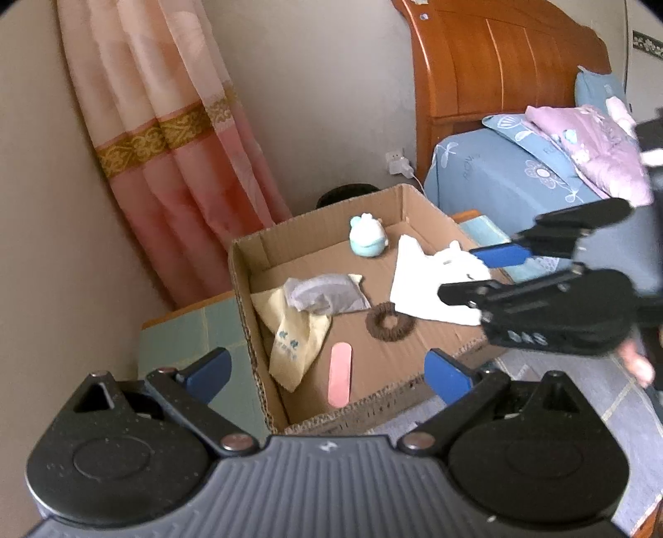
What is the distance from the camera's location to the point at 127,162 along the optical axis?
0.453 m

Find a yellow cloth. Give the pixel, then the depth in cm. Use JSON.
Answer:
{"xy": [294, 339], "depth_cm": 30.1}

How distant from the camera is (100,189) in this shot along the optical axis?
17.30 inches

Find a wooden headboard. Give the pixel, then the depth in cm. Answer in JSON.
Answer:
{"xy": [497, 66], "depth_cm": 82.5}

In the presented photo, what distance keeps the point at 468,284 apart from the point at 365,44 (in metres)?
1.009

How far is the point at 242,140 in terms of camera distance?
638 mm

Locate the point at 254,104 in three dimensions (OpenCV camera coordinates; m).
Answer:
(-0.228, -0.543, 0.830)

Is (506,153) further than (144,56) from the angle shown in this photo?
Yes

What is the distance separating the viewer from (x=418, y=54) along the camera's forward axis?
0.778 metres

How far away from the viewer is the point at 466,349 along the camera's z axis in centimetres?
22.1

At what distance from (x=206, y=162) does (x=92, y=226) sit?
0.822 ft

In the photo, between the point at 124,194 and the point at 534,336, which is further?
the point at 124,194

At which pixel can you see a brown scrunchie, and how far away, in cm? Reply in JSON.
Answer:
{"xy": [390, 321], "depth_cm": 32.3}

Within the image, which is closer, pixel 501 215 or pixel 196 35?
pixel 196 35

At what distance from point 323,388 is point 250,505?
25.1 cm

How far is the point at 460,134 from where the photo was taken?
929 millimetres

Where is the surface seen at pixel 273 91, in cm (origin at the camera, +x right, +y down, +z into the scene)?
(-17.1, -58.5, 82.6)

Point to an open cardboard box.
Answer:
[245,282]

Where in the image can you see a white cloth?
(431, 282)

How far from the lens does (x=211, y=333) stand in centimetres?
36.7

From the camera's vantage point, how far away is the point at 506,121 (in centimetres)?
85.2

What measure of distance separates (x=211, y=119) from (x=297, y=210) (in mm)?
648

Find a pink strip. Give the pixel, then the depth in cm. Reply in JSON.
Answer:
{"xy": [341, 379], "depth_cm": 28.7}
